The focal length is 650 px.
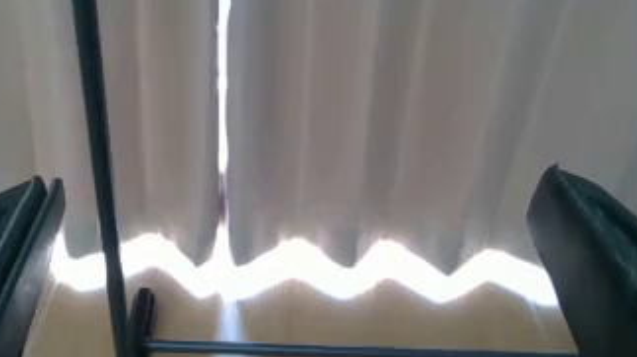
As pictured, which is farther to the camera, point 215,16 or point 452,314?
point 452,314

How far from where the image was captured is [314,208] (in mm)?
1079

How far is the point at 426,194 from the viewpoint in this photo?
1064mm

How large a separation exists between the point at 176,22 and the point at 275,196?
317mm

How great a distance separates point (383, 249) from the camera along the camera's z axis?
1143mm

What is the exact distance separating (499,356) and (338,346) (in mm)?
249

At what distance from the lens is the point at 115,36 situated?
2.950 feet

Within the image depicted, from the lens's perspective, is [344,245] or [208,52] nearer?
[208,52]

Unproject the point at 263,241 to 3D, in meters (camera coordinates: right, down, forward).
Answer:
(-0.099, 0.109, 1.090)

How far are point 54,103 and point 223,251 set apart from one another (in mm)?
374

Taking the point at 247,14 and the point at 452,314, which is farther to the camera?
the point at 452,314

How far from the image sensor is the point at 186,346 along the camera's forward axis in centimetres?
94.6

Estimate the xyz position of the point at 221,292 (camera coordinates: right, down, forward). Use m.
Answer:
(-0.167, 0.194, 1.061)

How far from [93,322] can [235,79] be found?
43.9cm

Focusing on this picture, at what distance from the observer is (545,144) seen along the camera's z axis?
1012mm

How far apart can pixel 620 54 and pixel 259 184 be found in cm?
54.0

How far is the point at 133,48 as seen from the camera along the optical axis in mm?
919

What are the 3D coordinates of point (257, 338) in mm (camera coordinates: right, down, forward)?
(-100, 253, 992)

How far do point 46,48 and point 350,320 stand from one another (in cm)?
63.0

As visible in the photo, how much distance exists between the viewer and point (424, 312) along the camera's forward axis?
1.075 metres

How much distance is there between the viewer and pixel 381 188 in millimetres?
1045
